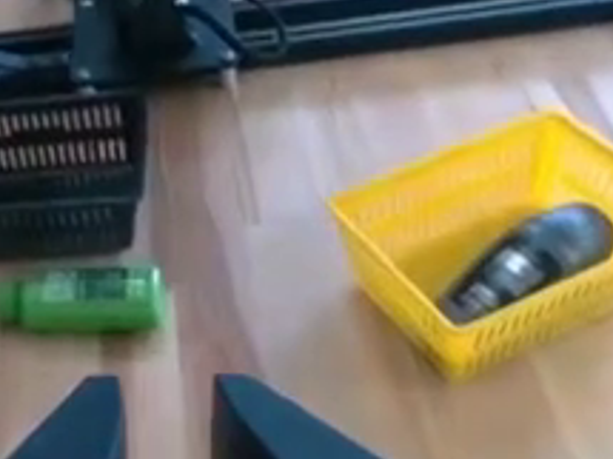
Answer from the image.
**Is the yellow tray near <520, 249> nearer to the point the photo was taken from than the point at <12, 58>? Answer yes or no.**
yes

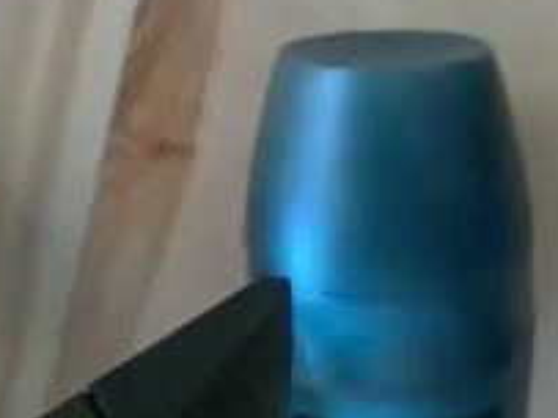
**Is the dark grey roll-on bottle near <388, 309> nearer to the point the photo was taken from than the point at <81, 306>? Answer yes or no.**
yes

